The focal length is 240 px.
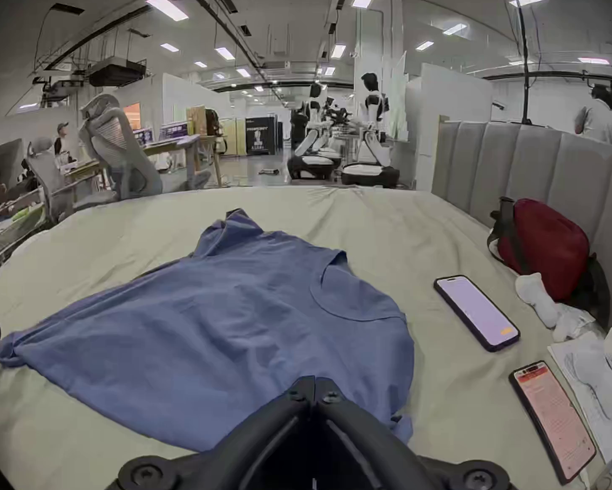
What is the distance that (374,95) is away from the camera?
2343 millimetres

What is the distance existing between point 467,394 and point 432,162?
10.059ft

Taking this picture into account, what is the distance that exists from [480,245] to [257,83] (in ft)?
25.040

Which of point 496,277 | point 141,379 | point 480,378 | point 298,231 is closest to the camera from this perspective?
point 141,379

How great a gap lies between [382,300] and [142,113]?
24.550 feet

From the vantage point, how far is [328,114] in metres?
2.975

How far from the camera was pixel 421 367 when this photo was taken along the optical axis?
22.4 centimetres

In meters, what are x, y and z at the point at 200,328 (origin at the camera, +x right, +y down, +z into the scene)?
(-0.125, 0.094, 0.251)

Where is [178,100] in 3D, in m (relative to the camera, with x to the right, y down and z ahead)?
(-3.581, -4.117, 5.411)

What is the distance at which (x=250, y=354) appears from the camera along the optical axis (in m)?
0.221

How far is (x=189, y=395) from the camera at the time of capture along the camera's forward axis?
0.171 metres

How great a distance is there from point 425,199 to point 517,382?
2.655 feet

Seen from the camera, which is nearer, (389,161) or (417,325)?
(417,325)

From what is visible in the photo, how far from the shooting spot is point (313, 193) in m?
0.889

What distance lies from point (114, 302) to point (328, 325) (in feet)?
1.040

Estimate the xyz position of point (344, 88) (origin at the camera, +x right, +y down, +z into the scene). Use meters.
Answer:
(1.007, -4.503, 5.912)

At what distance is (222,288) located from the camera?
1.053 ft

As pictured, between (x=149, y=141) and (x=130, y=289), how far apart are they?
196.1 centimetres

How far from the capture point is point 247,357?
0.218 m

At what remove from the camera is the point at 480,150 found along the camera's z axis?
62.9cm

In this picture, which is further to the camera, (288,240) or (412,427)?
(288,240)

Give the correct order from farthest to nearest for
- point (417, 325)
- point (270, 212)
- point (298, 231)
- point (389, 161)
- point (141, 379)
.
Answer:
point (389, 161), point (270, 212), point (298, 231), point (417, 325), point (141, 379)
